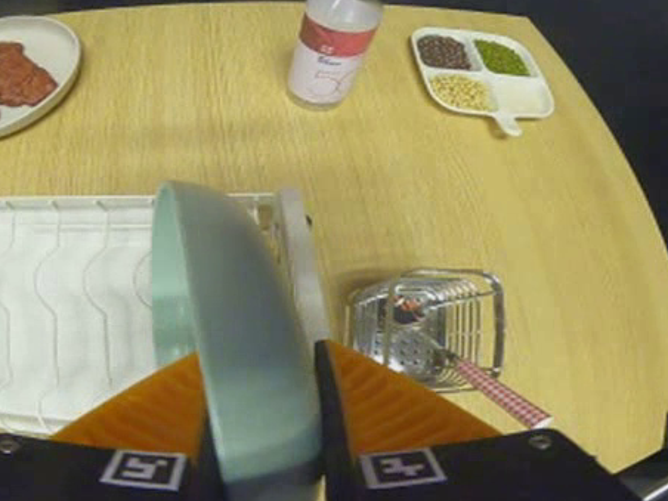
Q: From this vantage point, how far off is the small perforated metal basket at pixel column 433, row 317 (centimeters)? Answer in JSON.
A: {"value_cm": 36.0}
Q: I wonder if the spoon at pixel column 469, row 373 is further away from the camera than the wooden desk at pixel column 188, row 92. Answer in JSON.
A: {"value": false}
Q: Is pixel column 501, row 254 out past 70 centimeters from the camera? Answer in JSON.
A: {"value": false}
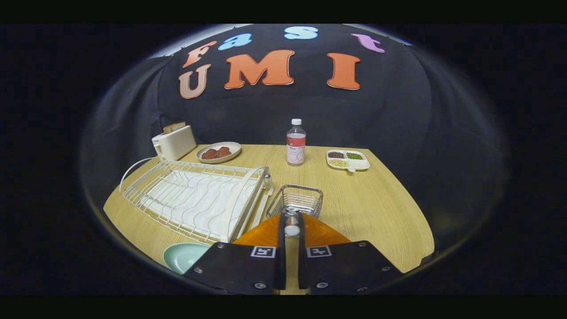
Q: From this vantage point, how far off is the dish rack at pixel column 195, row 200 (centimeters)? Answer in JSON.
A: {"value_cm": 32.5}
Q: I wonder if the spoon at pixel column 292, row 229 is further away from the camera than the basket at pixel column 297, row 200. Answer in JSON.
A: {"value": false}
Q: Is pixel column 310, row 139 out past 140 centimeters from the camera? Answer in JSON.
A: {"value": false}
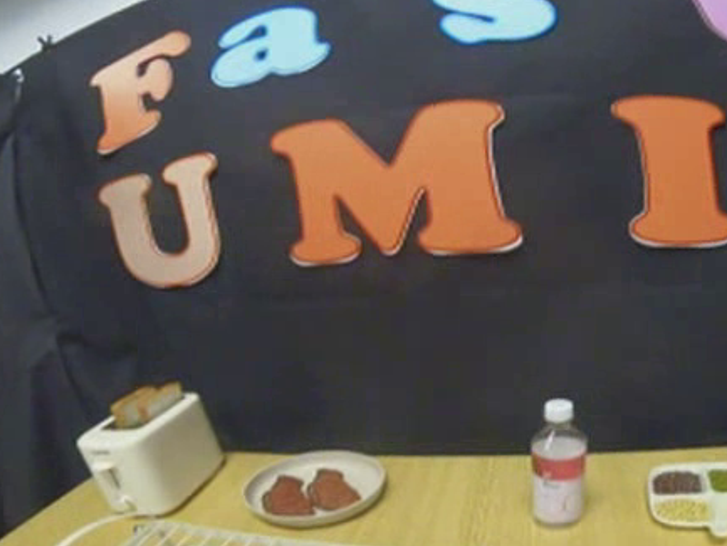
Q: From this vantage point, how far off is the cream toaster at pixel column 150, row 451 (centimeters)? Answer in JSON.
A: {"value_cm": 67.0}
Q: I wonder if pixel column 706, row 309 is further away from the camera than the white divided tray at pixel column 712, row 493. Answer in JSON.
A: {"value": true}
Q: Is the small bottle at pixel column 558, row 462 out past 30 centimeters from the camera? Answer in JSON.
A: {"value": true}
